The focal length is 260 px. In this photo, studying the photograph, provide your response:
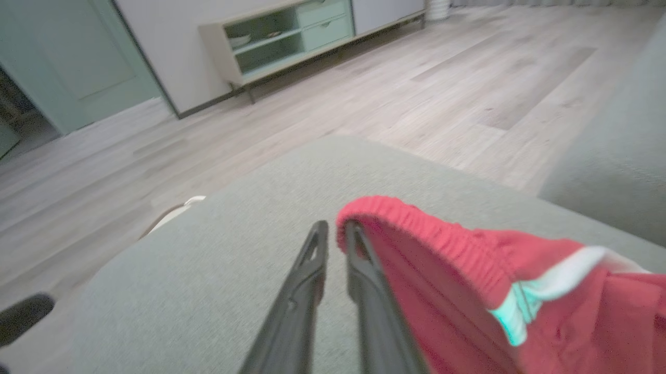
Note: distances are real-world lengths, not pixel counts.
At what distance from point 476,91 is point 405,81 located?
435 millimetres

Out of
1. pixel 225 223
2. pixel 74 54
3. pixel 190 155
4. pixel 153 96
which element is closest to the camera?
pixel 225 223

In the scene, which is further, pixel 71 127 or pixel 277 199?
pixel 71 127

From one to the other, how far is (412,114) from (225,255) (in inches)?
47.31

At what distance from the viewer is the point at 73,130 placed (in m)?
2.12

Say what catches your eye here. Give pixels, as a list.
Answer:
- red garment [469,290]

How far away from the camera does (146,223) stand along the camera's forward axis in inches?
39.01

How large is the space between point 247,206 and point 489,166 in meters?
0.84

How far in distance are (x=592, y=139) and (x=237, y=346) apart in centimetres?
57.1

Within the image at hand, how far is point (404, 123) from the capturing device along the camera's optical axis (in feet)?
3.93

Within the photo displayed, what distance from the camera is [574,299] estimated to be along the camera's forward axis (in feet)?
0.44

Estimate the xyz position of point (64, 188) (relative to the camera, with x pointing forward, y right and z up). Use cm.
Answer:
(137.8, -150.9, 10.7)

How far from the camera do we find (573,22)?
6.261 feet

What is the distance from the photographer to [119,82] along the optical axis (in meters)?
2.19

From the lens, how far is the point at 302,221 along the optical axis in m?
0.31

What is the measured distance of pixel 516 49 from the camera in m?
1.66

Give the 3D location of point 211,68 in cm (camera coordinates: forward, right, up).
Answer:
(180.9, -87.3, 100.0)

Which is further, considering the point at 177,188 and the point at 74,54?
the point at 74,54
